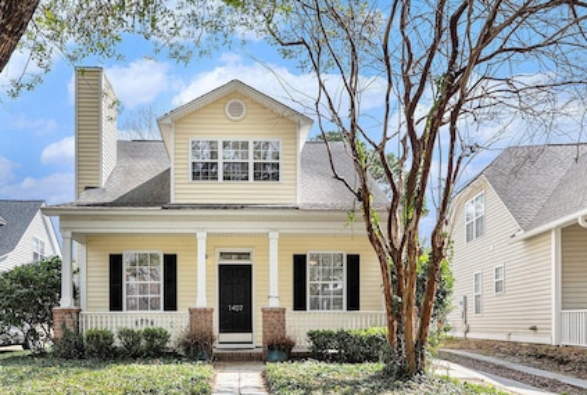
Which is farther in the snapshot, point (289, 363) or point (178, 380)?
point (289, 363)

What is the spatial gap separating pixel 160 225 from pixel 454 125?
7.36 metres

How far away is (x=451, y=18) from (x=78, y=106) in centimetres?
1014

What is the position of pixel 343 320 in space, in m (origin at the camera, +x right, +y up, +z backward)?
(1.10, -2.76, -14.01)

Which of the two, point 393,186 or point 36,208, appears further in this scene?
point 36,208

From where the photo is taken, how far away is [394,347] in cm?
934

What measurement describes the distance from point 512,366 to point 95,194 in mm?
10203

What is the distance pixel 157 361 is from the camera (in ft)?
40.6

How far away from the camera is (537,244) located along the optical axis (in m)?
17.2

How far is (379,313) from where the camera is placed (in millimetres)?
14028

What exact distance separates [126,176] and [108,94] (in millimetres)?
2216

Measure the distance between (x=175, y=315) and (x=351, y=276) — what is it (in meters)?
4.37

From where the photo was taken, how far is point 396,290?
10.4 metres

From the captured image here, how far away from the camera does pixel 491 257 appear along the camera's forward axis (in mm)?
20644

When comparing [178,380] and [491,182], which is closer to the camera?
[178,380]

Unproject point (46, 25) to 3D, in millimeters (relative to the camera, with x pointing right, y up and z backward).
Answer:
(-3123, 2180, -7552)

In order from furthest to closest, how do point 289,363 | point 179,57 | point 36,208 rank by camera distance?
1. point 36,208
2. point 289,363
3. point 179,57

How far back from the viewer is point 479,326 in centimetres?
2161

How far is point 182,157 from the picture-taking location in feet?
48.0

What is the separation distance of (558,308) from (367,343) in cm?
571

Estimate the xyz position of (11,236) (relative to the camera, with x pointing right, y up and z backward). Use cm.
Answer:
(-1146, -159, -2425)

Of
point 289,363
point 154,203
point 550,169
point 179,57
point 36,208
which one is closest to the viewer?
point 179,57

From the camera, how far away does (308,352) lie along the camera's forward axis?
45.5 feet
